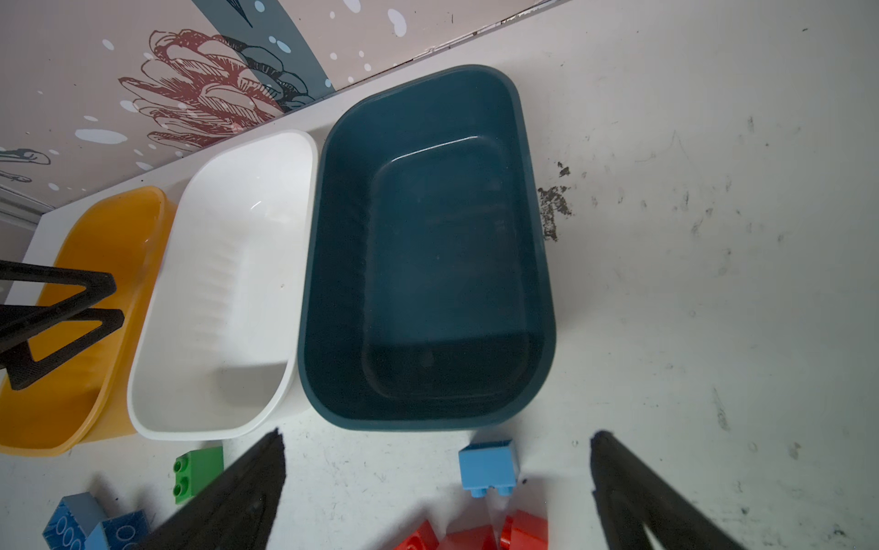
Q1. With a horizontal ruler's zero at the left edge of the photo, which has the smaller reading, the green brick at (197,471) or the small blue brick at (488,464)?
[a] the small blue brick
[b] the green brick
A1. b

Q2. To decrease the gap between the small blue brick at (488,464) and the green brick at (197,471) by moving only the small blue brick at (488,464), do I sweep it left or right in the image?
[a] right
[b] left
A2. b

